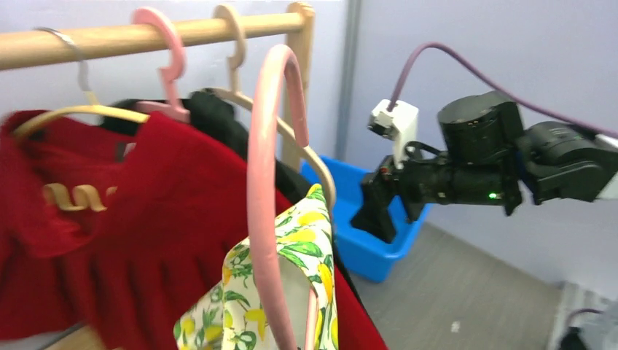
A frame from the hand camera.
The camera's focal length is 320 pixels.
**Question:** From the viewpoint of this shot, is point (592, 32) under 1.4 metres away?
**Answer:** yes

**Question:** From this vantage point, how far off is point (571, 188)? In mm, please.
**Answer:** Maybe 296 millimetres.

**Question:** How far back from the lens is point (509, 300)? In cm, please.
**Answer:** Around 63 centimetres.

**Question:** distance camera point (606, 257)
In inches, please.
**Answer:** Approximately 24 inches.

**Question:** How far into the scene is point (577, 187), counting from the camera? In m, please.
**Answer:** Depth: 0.29 metres.

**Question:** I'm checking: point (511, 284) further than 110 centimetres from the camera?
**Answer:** no

